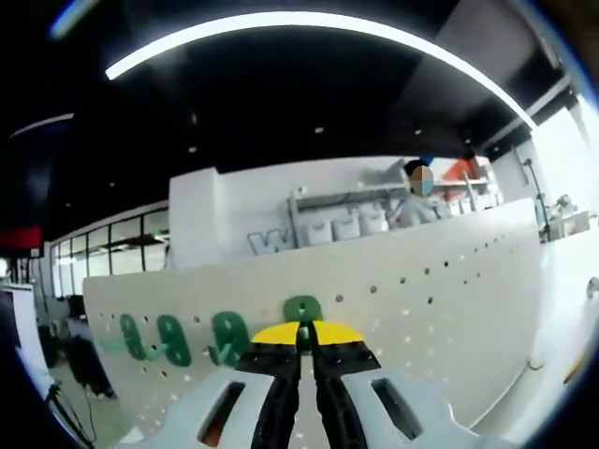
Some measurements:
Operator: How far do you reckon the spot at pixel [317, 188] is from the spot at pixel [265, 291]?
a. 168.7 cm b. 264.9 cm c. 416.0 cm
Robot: b. 264.9 cm
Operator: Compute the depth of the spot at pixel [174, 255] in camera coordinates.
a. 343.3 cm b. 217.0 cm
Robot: b. 217.0 cm
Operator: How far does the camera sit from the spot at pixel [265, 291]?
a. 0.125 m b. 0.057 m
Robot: a. 0.125 m
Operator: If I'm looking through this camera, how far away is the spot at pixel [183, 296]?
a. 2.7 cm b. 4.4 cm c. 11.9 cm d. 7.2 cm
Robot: c. 11.9 cm
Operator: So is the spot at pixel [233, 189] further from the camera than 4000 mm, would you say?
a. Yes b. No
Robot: b. No
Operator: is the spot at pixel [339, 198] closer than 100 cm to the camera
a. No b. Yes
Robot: a. No
